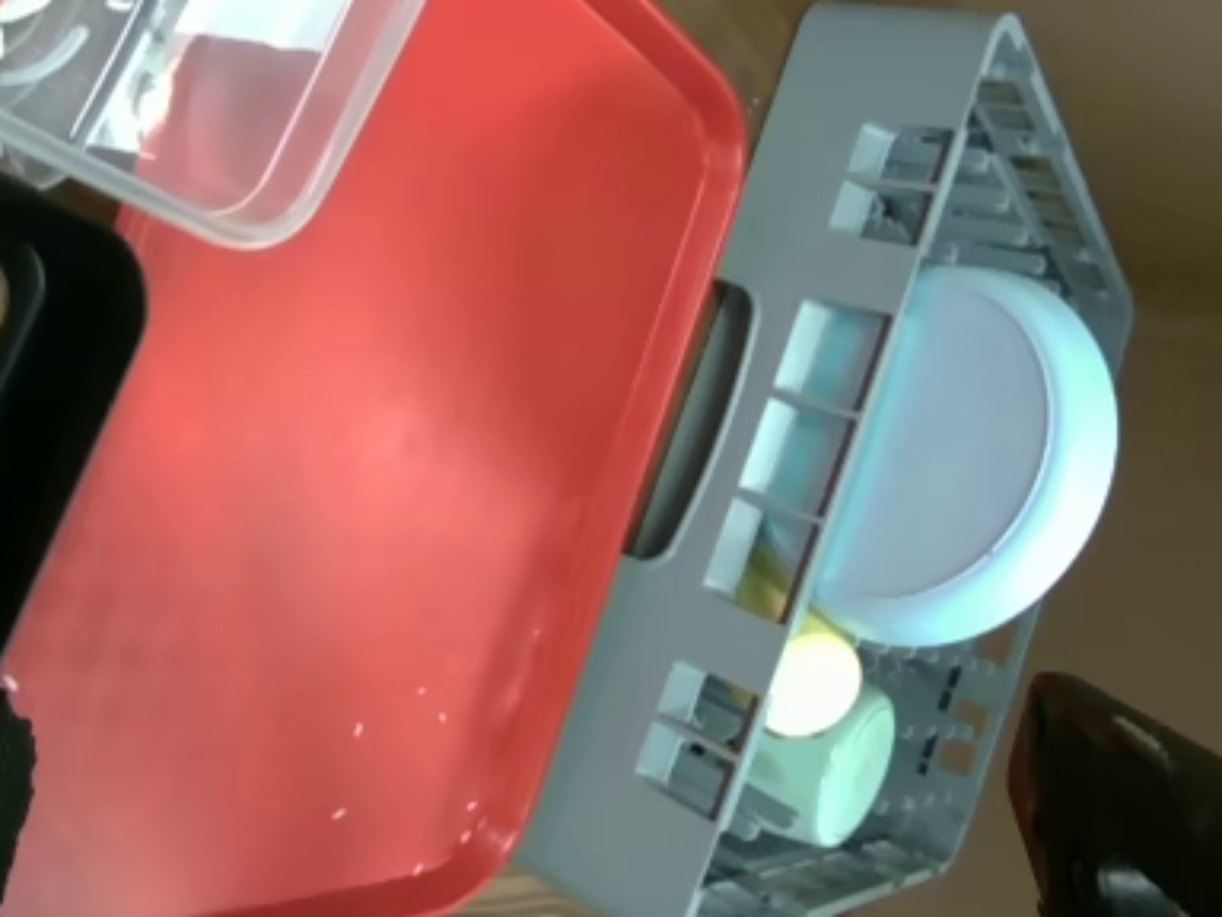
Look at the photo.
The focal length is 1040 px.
- Relative to the black tray @ (46,310), which way is the light blue plate @ (981,456) in the photo: right or left?
- Right.
- Is the light blue plate @ (981,456) too wide for the jaws at an opening of 7 centimetres?
- Yes.
- depth relative to the camera, the grey rack @ (902,167) vs the black tray @ (46,310): farther or closer?
- Farther.
- The flat red tray @ (428,425) won't move. To reach it, does the grey rack @ (902,167) go up or down in the image?
- Down.
- Imagine sliding the flat red tray @ (428,425) to where the black tray @ (46,310) is: how far left/right, up/down and forward/back does it go, by the camera's axes?
- 9.3 centimetres to the left, 3.9 centimetres up, 12.5 centimetres back.
